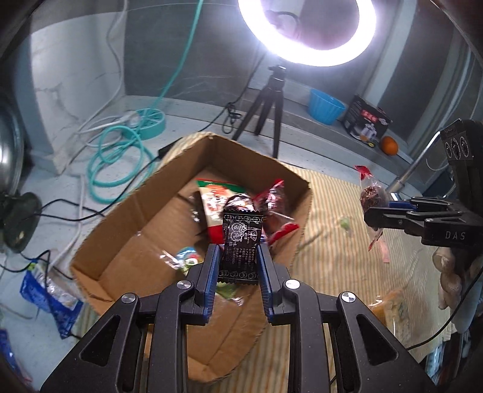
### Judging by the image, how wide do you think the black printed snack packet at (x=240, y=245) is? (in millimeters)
Roughly 22 mm

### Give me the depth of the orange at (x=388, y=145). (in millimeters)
Roughly 443 mm

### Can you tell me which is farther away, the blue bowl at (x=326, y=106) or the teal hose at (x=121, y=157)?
The blue bowl

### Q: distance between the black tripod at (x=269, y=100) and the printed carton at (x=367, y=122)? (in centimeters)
Roughly 30.6 cm

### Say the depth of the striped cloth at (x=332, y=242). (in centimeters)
Roughly 26.5 cm

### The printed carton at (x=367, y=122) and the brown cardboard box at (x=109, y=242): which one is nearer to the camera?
The brown cardboard box

